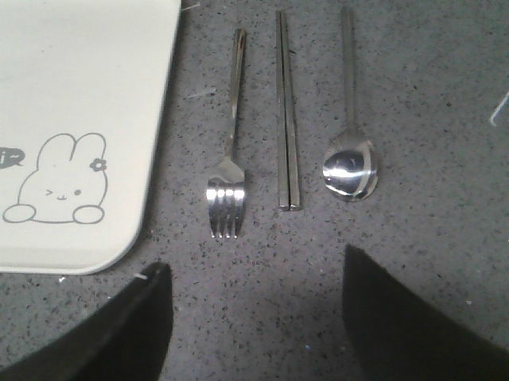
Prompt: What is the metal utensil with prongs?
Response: Fork

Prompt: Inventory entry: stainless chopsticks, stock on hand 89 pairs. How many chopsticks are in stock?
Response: 89 pairs

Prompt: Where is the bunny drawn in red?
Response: The bunny is on the white item at left, but its outline is dark, not red.

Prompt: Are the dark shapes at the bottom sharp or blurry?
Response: Blurry

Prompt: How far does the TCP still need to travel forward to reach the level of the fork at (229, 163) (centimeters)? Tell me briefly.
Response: 16.1 cm in the pointing direction.

